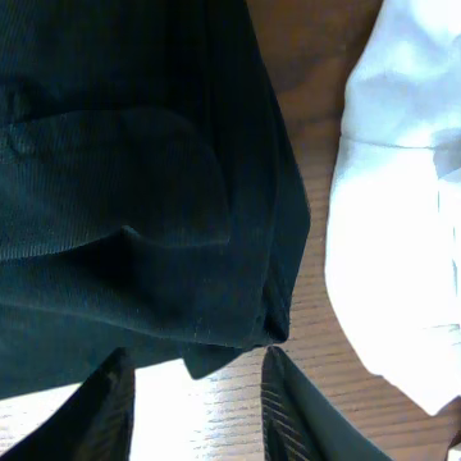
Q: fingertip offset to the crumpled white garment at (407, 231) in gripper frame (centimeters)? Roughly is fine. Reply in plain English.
7 centimetres right, 1 centimetre up and 6 centimetres forward in the gripper frame.

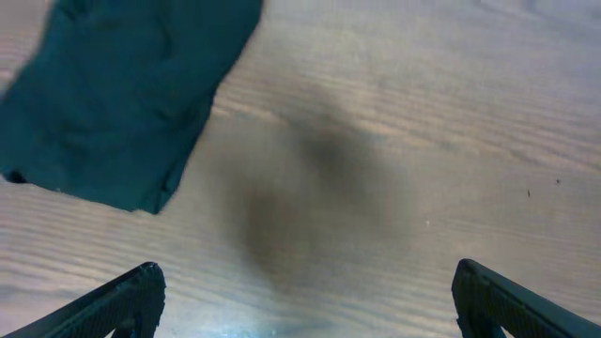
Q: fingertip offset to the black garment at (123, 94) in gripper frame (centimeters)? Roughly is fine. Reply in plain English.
17 centimetres left, 1 centimetre up and 21 centimetres forward in the gripper frame.

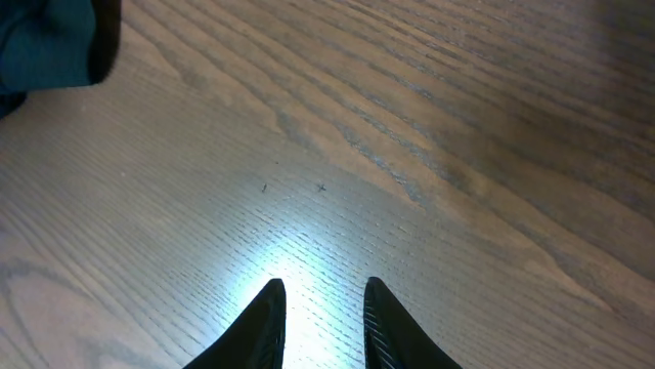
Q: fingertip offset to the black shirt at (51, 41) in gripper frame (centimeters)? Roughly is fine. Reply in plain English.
21 centimetres left, 7 centimetres up and 20 centimetres forward in the gripper frame.

